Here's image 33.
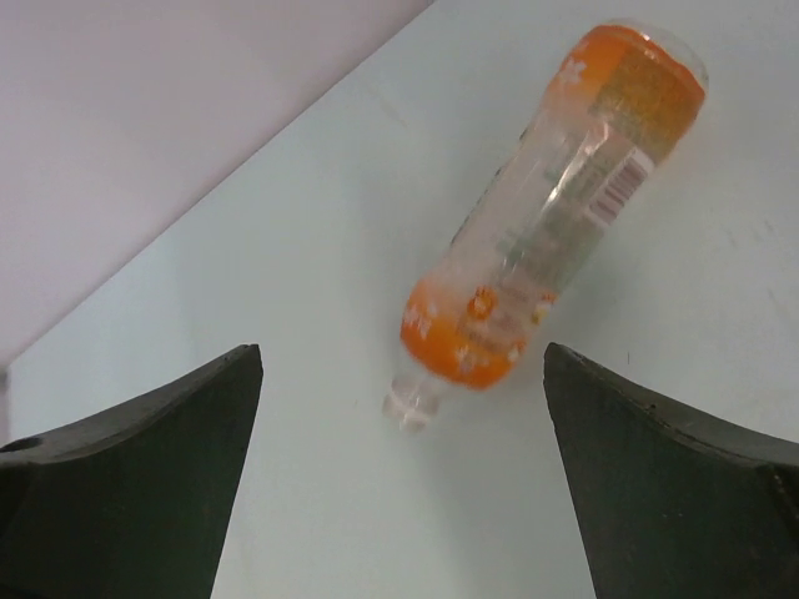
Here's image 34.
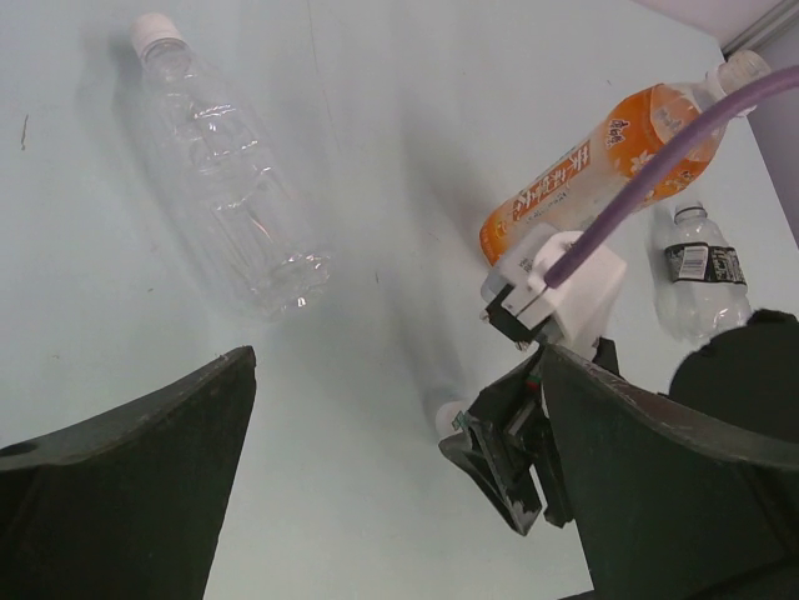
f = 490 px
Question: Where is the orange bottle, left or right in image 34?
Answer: right

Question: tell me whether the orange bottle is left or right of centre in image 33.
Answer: right

